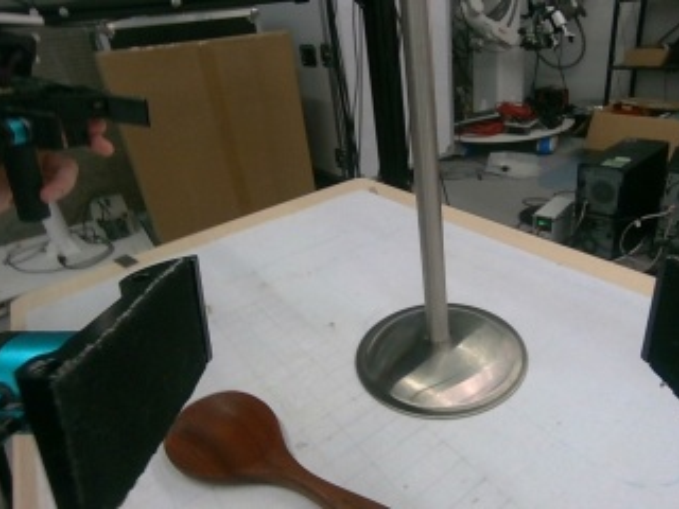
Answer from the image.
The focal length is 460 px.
Locate the stand with one point.
column 442, row 355
Locate the spoon with one point.
column 238, row 444
Distance between the point at column 561, row 162 and the point at column 134, row 60 please
In m, please. Reply in plain English.
Looks like 2.38 metres.
